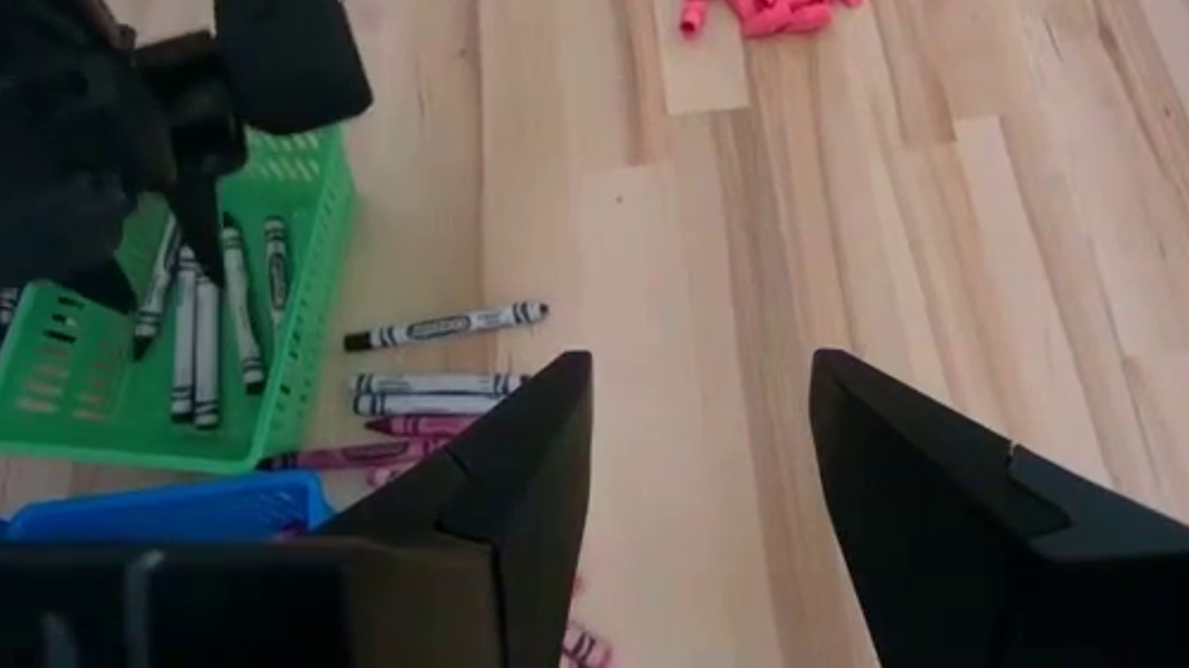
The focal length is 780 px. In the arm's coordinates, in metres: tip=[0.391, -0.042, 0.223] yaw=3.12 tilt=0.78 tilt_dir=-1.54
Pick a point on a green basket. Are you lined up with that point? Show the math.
Green basket: pixel (79, 405)
Going straight down, the gripper lands at: (689, 514)
Gap right in the image ≈ -0.257 m
Gap up in the image ≈ 0.040 m
Image right, in the arm's axes = (cos(yaw), sin(yaw)) = (cos(3.12), sin(3.12)) = (-1.000, 0.022)
Image up, in the arm's axes = (-sin(yaw), cos(yaw)) = (-0.022, -1.000)
Move = gap right × image right + gap up × image up = -0.257 × (-1.000, 0.022) + 0.040 × (-0.022, -1.000) = (0.256, -0.046) m
New position = tip + move = (0.391, -0.042) + (0.256, -0.046) = (0.647, -0.088) m
Distance to move = √(0.256² + (-0.046)²) = 0.260 m
Lined up (within 0.02 m)? 0.260 ≥ 0.02, so no
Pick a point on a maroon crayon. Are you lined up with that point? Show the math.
Maroon crayon: pixel (386, 450)
Going straight down, the gripper lands at: (689, 514)
Gap right in the image ≈ -0.127 m
Gap up in the image ≈ 0.024 m
Image right, in the arm's axes = (cos(yaw), sin(yaw)) = (cos(3.12), sin(3.12)) = (-1.000, 0.022)
Image up, in the arm's axes = (-sin(yaw), cos(yaw)) = (-0.022, -1.000)
Move = gap right × image right + gap up × image up = -0.127 × (-1.000, 0.022) + 0.024 × (-0.022, -1.000) = (0.126, -0.027) m
New position = tip + move = (0.391, -0.042) + (0.126, -0.027) = (0.517, -0.069) m
Distance to move = √(0.126² + (-0.027)²) = 0.129 m
Lined up (within 0.02 m)? 0.129 ≥ 0.02, so no
